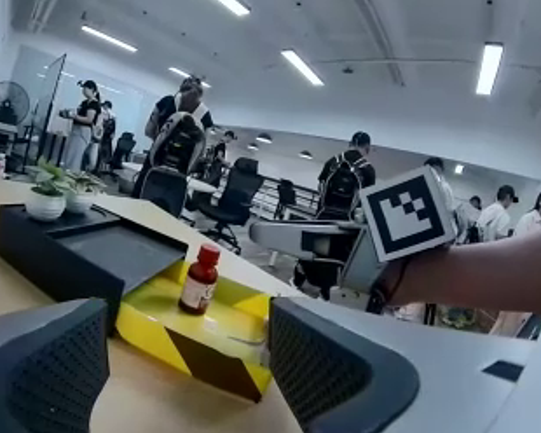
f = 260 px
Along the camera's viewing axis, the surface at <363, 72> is 4.75 meters out.
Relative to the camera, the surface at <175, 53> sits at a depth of 4.83 meters.
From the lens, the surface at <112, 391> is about 0.21 meters away.
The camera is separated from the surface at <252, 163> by 3.36 meters.
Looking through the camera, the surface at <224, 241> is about 3.49 meters away.
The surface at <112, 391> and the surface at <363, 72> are 5.76 meters apart.
